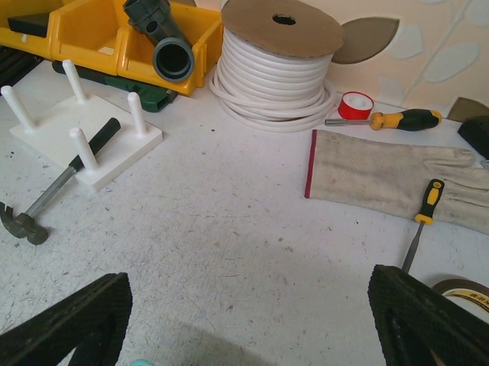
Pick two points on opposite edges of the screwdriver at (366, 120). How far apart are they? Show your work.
Physical span ~ 17.3 cm
Opposite edges: (325, 120), (441, 120)
Span in pixels = 441 - 325 = 116 px
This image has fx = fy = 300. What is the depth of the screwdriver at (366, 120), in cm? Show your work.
Depth = focal length * physical span / span in pixels = 300 * 17.3 / 116 = 44.7 cm
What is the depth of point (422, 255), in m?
0.32
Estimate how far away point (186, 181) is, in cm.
36.3
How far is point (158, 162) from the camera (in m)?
0.38
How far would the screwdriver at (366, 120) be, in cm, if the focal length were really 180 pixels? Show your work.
Depth = focal length * physical span / span in pixels = 180 * 17.3 / 116 = 26.8 cm
